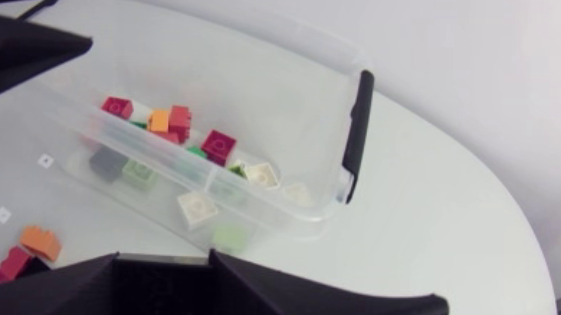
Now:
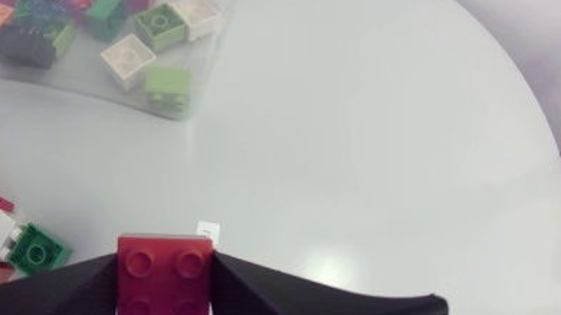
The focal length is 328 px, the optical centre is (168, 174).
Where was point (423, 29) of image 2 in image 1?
[442, 194]
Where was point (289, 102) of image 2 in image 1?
[311, 259]
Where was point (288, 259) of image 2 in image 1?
out of view
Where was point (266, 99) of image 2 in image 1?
[295, 255]
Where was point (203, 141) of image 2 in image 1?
hidden
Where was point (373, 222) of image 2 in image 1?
out of view
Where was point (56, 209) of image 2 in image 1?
hidden
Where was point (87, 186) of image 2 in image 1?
hidden
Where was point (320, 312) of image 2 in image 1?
on the gripper
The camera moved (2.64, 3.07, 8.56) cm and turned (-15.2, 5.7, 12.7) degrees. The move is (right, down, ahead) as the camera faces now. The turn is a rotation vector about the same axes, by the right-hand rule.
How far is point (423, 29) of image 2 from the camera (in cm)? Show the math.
Same point in image 1: (442, 194)
Lens distortion: too large to triangulate
Depth: about 29.0 cm
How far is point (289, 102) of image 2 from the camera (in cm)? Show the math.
Same point in image 1: (311, 259)
Lens distortion: too large to triangulate
Depth: about 25.4 cm
